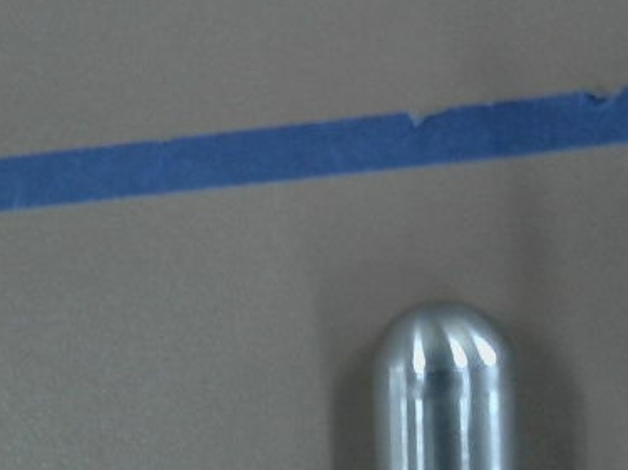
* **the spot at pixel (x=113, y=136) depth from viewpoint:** 0.147 meters
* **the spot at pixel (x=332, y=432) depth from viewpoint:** 0.148 meters
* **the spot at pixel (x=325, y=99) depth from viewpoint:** 0.140 meters
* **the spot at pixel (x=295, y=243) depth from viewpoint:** 0.144 meters
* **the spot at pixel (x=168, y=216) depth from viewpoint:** 0.147 meters
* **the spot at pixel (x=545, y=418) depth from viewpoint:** 0.141 meters
